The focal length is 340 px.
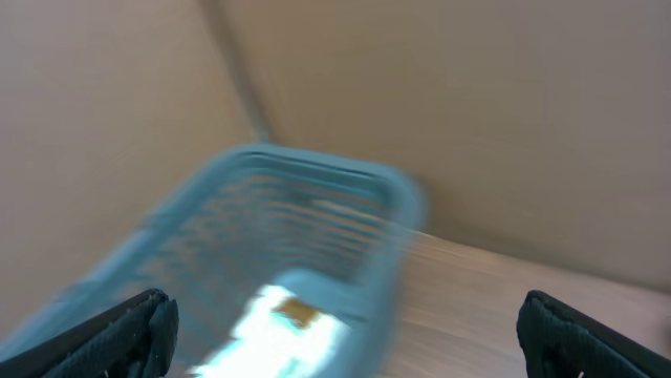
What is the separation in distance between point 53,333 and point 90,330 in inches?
14.73

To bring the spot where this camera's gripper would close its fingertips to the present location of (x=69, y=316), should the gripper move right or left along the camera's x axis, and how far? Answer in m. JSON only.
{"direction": "left", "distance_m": 0.273}

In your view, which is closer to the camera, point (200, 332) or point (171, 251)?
point (171, 251)

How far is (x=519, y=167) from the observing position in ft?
1.56

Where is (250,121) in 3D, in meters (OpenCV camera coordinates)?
(-0.184, -0.146, 0.726)

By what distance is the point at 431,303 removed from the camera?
55.3 centimetres

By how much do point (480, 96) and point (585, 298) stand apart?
34.7 centimetres

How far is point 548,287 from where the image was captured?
531mm

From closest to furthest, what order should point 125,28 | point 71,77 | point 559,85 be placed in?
point 559,85 → point 71,77 → point 125,28

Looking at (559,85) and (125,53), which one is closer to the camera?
(559,85)

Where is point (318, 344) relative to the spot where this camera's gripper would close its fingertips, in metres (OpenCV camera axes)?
(-0.026, 0.191, 0.398)

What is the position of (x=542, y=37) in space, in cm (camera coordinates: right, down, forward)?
(22.2, -16.4, 36.3)

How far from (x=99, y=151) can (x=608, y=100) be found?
0.66m

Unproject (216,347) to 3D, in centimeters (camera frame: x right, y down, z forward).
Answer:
(-17.8, 23.3, 50.3)

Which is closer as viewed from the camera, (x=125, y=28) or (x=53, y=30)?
(x=53, y=30)

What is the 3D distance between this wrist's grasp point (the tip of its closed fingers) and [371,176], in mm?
297

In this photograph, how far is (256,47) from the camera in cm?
59.3

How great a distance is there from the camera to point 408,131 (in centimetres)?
53.8

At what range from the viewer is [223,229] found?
0.48 metres

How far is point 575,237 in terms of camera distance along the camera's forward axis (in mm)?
505

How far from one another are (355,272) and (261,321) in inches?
6.35

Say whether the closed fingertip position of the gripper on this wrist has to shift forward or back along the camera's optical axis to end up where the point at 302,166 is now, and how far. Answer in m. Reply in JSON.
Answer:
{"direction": "forward", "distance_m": 0.341}

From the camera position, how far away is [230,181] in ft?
1.55

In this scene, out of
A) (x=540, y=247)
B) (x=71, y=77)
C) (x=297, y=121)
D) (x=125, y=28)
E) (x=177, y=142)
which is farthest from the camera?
(x=297, y=121)

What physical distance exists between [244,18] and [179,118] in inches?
8.01

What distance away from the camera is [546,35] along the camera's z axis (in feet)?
1.18

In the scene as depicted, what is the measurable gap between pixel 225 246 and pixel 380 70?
13.30 inches
